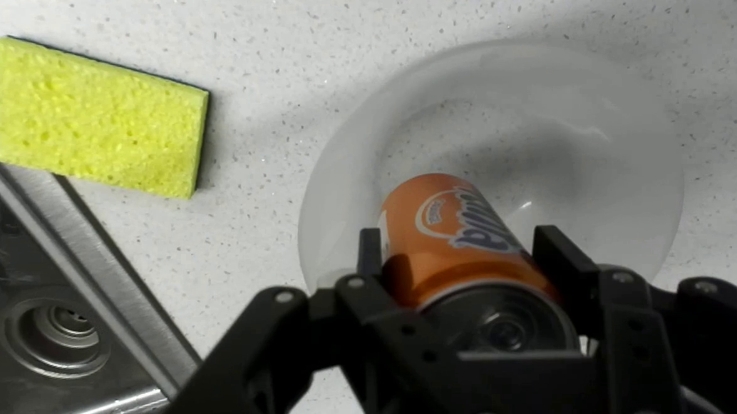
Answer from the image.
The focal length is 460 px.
How much further from the camera does point x=730, y=115 appear to be than point x=414, y=327? Use a full sentence. Relative to the camera, point x=730, y=115 is deeper than point x=414, y=327 by 20.2 cm.
How much further from the camera does point x=54, y=290 appear to be than point x=566, y=84? Use a full sentence. Relative to the camera, point x=54, y=290 is deeper than point x=566, y=84 by 18.2 cm.
camera to point x=255, y=182 distance pls
Use a full sentence. Seen from the camera, point x=255, y=182 lies at a depth of 30.5 cm.
Compute the depth of point x=697, y=59 in camera coordinates. Use a full sentence. Point x=697, y=59 appears at a camera distance of 28.3 cm.
